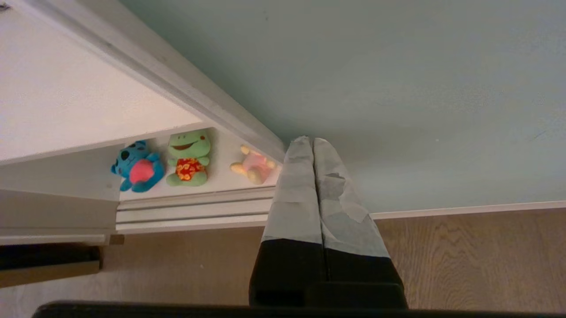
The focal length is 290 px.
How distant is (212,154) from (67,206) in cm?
44.6

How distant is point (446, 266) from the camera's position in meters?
0.714

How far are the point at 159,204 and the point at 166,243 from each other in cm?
14.6

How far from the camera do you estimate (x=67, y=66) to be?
0.448 metres

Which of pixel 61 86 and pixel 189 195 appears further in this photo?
pixel 189 195

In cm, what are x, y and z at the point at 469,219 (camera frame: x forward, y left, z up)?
(72.2, -47.3, -15.0)

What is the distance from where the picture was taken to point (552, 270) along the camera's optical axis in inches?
25.80

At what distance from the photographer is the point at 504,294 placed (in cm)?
66.9

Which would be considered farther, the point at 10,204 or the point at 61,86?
the point at 10,204

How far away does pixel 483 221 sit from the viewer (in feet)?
2.339

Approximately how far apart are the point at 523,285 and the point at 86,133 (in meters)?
0.948

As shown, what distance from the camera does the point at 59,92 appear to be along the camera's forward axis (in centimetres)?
43.9

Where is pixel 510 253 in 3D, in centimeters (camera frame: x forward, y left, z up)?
(68.3, -55.0, -22.5)

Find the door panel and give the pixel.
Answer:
(398, 88)

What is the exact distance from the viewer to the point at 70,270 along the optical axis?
36.38 inches

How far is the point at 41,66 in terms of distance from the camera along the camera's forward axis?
469 millimetres

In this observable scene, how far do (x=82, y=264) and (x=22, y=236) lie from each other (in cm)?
29.1

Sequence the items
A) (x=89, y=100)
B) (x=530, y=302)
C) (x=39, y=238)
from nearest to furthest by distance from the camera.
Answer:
(x=89, y=100)
(x=530, y=302)
(x=39, y=238)
